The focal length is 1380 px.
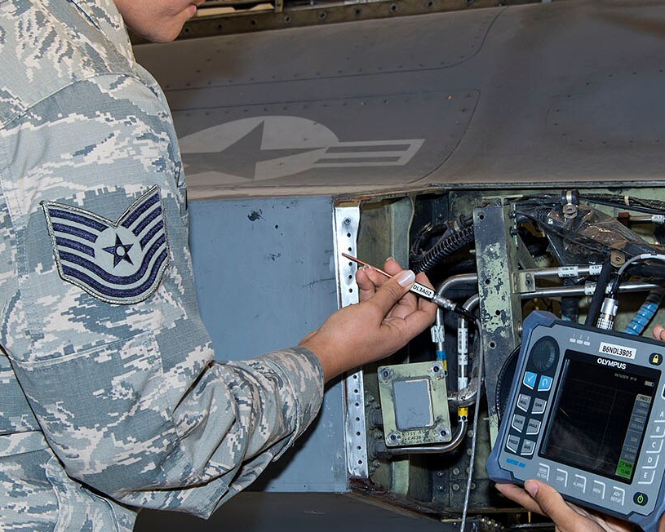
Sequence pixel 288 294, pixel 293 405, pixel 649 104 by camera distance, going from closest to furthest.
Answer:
pixel 293 405 → pixel 288 294 → pixel 649 104

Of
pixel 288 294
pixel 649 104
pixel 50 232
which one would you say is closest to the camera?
pixel 50 232

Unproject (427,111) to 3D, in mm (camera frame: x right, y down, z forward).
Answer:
(197, -319, 2865)

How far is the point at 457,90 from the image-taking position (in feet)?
9.62

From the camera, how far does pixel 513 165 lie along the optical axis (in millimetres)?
2360

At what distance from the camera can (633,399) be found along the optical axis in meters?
1.87

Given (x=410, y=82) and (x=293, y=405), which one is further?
(x=410, y=82)

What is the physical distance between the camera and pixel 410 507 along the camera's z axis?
2325mm

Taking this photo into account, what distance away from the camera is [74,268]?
4.82ft

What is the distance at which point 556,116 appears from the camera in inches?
105

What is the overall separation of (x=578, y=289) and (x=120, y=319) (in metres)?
0.94

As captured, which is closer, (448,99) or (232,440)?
(232,440)

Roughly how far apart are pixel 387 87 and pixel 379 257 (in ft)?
2.89

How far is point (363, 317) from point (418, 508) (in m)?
0.45

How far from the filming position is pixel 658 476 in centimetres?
180

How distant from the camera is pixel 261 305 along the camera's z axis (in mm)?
2229

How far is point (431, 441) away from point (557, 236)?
39 cm

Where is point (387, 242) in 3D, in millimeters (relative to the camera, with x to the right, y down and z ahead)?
(92, -38, 2279)

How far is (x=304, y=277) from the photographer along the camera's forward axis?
2.20 metres

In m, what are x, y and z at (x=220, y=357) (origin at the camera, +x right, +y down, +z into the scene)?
(-0.18, 0.15, 2.25)

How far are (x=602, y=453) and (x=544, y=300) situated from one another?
507 millimetres

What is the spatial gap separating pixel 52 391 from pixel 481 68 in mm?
1737

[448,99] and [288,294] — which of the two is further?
[448,99]
